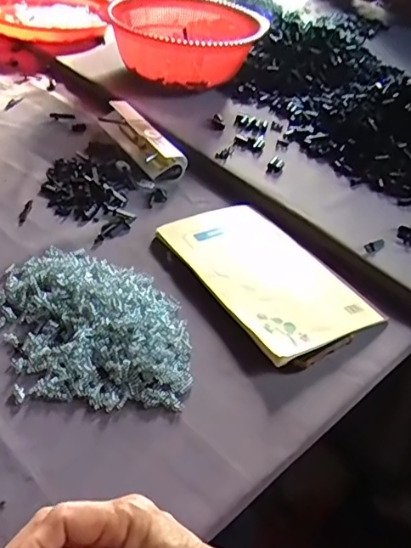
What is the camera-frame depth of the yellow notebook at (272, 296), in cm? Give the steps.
Edges: (157, 229), (386, 320)
True size parallel to the image plane ≈ 24.6 cm
Size in pixels = √((386 - 157)² + (320 - 229)²) = 246 px
Focal length ≈ 520 px
Depth = focal length × true size / size in pixels = 520 × 24.6 / 246 = 52.0 cm
